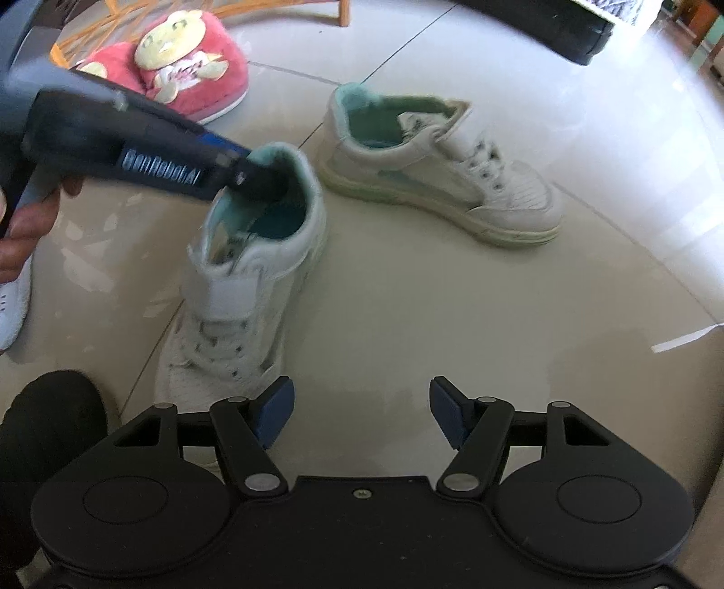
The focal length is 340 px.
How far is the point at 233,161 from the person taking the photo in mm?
131

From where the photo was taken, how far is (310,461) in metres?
0.19

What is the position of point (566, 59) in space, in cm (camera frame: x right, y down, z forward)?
(30.3, -36.7, 33.9)

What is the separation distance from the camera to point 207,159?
116 mm

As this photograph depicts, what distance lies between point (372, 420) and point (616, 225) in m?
0.28

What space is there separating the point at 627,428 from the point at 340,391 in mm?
227

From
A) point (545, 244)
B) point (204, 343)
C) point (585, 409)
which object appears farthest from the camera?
point (545, 244)

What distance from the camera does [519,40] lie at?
34.1 centimetres

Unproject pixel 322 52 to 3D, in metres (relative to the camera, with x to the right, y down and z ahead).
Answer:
(-0.045, -0.280, 0.299)

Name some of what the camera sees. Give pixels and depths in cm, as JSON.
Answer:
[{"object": "tiled floor", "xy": [453, 295], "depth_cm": 22.1}]

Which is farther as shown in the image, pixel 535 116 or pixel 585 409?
pixel 535 116

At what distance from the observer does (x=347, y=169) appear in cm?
21.0

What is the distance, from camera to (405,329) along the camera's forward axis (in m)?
0.21

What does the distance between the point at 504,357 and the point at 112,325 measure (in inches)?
11.18

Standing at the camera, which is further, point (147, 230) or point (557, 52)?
point (557, 52)

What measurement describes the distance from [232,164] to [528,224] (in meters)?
0.19

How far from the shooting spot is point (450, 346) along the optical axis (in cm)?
21.1

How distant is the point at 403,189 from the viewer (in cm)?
21.6
